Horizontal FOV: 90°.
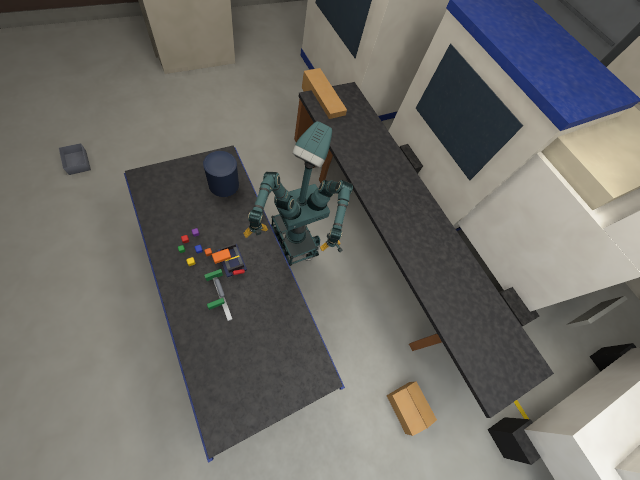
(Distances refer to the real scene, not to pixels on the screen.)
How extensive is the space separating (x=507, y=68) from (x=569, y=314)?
2.976 meters

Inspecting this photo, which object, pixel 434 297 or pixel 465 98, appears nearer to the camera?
pixel 434 297

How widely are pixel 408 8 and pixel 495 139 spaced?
164.0cm

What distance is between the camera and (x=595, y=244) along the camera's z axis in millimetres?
2465

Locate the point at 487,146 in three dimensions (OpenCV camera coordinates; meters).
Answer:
(1.542, -0.861, 2.951)

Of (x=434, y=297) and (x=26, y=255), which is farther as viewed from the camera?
(x=26, y=255)

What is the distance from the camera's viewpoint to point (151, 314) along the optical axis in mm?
3063

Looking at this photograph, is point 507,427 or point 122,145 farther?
point 122,145

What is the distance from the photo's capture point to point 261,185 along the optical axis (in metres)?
1.941

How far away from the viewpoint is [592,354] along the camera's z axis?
11.927ft

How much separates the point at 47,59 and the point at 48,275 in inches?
121.80

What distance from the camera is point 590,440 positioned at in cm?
239.0

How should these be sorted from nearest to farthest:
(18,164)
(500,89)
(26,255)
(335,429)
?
(500,89)
(335,429)
(26,255)
(18,164)

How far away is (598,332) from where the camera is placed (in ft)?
12.399

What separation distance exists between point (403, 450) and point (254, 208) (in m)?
2.611

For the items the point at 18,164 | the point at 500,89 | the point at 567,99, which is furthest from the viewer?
the point at 18,164

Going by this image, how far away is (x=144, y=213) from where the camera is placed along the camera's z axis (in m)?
2.591

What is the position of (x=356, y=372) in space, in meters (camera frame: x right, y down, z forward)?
(0.357, 1.298, 3.139)

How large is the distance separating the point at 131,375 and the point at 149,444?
582mm

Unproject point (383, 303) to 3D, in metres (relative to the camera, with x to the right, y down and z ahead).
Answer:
(0.693, 0.693, 3.496)

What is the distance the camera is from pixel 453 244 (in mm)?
2906

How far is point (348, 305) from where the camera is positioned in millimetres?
3421

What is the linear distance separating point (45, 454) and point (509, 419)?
4.003 m
